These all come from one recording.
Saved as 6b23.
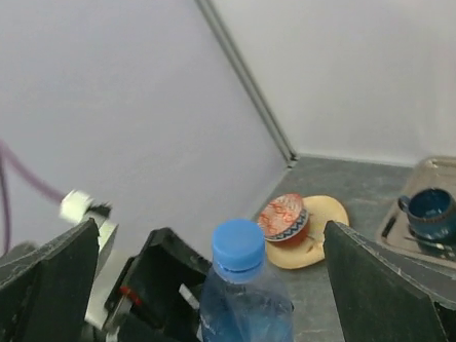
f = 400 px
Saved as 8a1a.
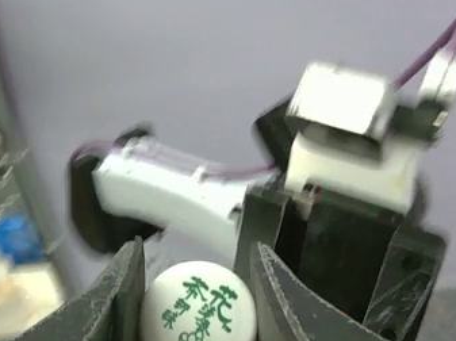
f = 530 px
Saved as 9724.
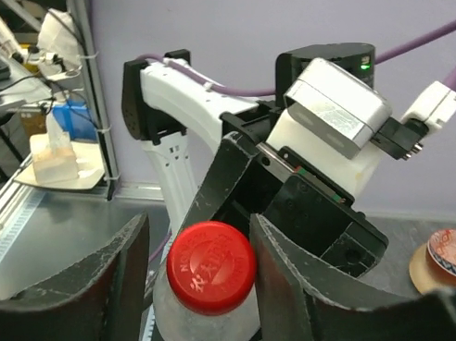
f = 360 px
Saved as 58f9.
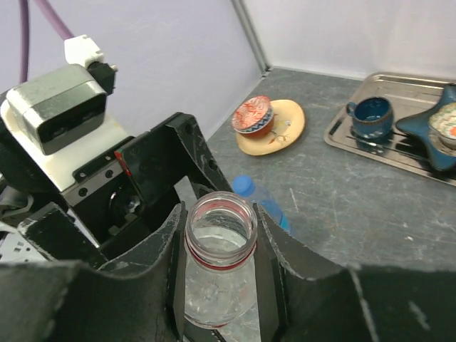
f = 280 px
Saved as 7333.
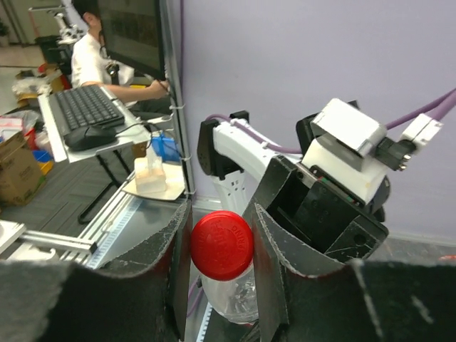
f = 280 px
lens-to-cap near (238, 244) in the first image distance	23 centimeters.
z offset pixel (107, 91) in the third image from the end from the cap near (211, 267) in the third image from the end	66 centimeters.
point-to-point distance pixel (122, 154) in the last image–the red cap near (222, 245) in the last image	259 centimeters.
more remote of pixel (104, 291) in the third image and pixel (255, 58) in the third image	Pixel (255, 58) in the third image.
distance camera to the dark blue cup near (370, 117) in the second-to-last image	63 centimeters.
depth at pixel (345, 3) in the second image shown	75 centimeters.
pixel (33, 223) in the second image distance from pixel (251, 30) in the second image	47 centimeters.
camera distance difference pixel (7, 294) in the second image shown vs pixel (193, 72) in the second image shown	15 centimeters.
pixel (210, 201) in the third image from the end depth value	21 centimeters.
